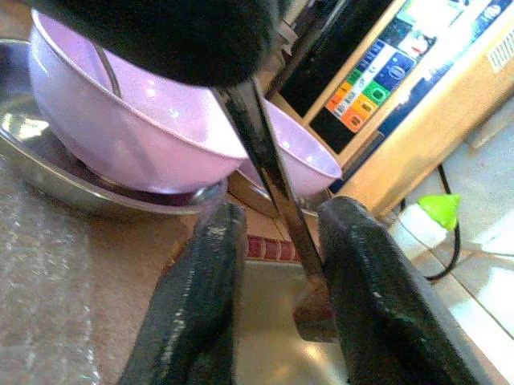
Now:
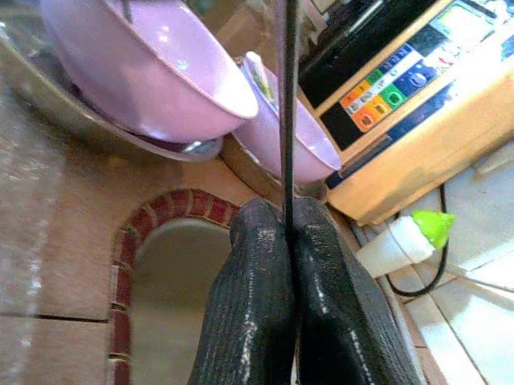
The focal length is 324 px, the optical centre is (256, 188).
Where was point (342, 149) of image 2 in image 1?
[338, 153]
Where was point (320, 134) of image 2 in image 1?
[312, 142]
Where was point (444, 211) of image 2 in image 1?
[448, 192]
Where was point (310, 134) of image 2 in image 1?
[303, 145]
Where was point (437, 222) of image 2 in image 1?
[444, 205]
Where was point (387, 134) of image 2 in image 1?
[378, 130]
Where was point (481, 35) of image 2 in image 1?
[448, 21]
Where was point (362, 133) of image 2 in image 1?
[354, 134]
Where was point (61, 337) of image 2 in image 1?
out of view
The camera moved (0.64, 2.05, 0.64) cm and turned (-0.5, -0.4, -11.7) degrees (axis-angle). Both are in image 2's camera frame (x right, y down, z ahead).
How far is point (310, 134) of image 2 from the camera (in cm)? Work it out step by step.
Same point in image 1: (303, 145)
Lens distortion: small
Without the rotation = (303, 145) rotated by (0.5, 0.4, 11.7) degrees = (313, 153)
Parallax in y = 153 - 134 = 19 px
Pixels from centre = 153 - 188 = -35 px
Depth = (focal length × move down - pixels from centre × move ahead) / parallax = (324 × 2.05 - (-35) × 0.64) / 19 = (664.2 - (-22.4)) / 19 = 686.6 / 19 = 36.1 cm
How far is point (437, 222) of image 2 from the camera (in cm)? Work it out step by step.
Same point in image 1: (444, 205)
Lens distortion: small
Without the rotation = (444, 205) rotated by (0.5, 0.4, 11.7) degrees = (440, 240)
Parallax in y = 240 - 222 = 18 px
Pixels from centre = 240 - 188 = 52 px
Depth = (focal length × move down - pixels from centre × move ahead) / parallax = (324 × 2.05 - 52 × 0.64) / 18 = (664.2 - 33.28) / 18 = 630.92 / 18 = 35.1 cm
